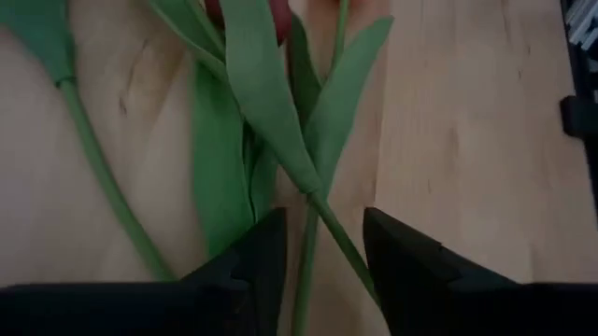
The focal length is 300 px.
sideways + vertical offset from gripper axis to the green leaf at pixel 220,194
39 mm left, 11 mm up.
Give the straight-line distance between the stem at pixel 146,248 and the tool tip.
~63 mm.
